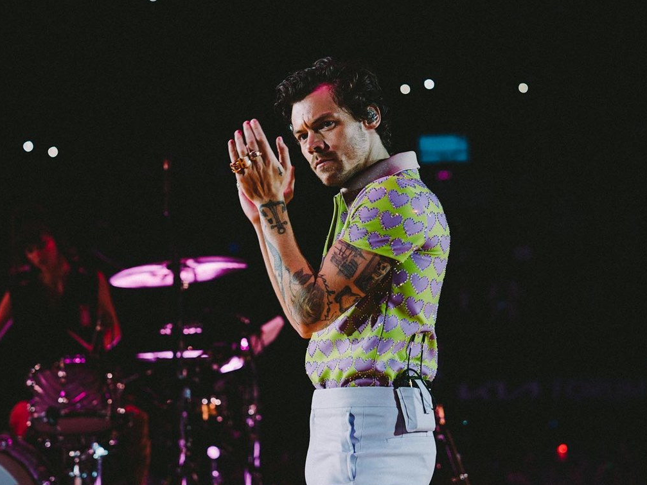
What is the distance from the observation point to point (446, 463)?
22.0 feet

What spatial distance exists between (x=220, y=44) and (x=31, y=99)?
1533 mm

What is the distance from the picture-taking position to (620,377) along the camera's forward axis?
8.26 m

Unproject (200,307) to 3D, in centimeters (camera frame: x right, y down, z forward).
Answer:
(-112, 59, 758)

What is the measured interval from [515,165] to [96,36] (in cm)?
401

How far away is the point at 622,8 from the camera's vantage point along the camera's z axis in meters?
5.56

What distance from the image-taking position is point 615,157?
299 inches

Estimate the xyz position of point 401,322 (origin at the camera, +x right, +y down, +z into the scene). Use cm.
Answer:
(16, 17, 172)

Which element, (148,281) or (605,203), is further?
(605,203)

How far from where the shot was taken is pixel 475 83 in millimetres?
6551

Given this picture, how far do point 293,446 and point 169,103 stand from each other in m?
3.55

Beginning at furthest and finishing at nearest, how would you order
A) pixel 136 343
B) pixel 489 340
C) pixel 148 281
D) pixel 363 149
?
pixel 489 340
pixel 136 343
pixel 148 281
pixel 363 149

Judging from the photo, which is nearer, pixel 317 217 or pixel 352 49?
pixel 352 49

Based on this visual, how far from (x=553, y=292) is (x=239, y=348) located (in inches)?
149

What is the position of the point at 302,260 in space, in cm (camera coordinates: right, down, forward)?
(-5, 4, 179)

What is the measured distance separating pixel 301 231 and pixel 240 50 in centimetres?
217

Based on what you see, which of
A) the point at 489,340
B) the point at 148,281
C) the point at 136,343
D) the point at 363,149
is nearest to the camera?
the point at 363,149

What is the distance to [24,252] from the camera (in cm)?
596

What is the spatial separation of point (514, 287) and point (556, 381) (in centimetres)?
103

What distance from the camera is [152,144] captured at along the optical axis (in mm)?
6731

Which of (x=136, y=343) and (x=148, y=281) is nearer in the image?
(x=148, y=281)

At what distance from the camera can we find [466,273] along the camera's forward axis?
822cm

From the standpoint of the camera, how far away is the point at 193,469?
19.0 ft
